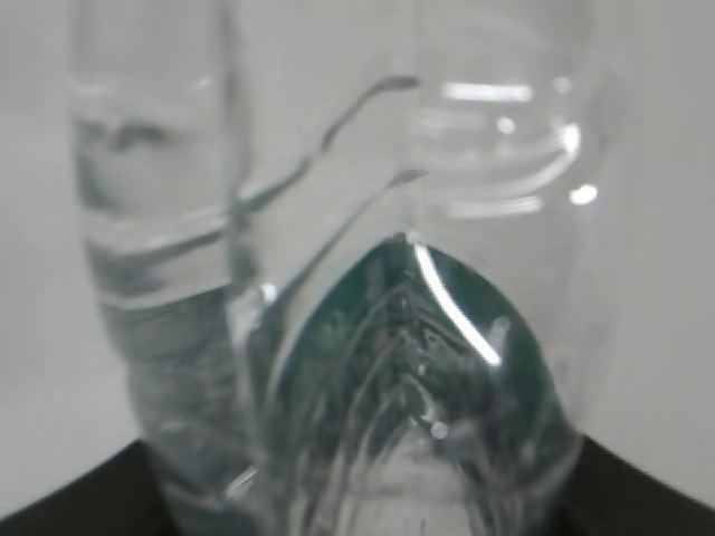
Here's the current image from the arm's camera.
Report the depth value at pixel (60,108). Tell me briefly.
Pixel (60,108) is at a depth of 29.4 cm.
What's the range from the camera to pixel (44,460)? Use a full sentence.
The distance from the camera to pixel (44,460) comes out to 30.1 cm.
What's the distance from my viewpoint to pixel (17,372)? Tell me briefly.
The camera is separated from pixel (17,372) by 28.1 cm.
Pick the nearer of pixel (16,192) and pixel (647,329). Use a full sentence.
Out of pixel (16,192) and pixel (647,329), closest to the camera is pixel (16,192).
